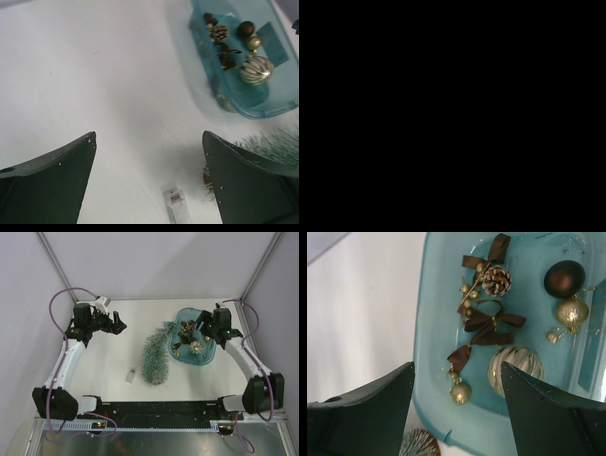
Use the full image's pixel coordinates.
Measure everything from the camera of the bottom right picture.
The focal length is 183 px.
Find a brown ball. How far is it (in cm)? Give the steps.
Position in the image: (564, 278)
Edge pixels: (551, 266), (577, 291)
Apparent size = √((577 - 551)² + (291 - 266)²) = 36 px
Physical size ≈ 4.6 cm
Depth = focal length × physical size / apparent size = 183 × 4.6 / 36 = 23.4 cm
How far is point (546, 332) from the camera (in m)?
0.283
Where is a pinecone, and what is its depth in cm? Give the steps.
Position in the image: (496, 280)
Edge pixels: (483, 276), (510, 285)
Apparent size = √((510 - 483)² + (285 - 276)²) = 28 px
Physical size ≈ 4.4 cm
Depth = focal length × physical size / apparent size = 183 × 4.4 / 28 = 28.8 cm
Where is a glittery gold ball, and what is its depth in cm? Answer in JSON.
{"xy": [572, 312], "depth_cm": 23.4}
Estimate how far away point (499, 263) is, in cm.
29.5
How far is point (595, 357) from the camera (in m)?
0.199
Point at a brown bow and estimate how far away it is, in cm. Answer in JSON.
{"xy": [491, 320], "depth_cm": 30.7}
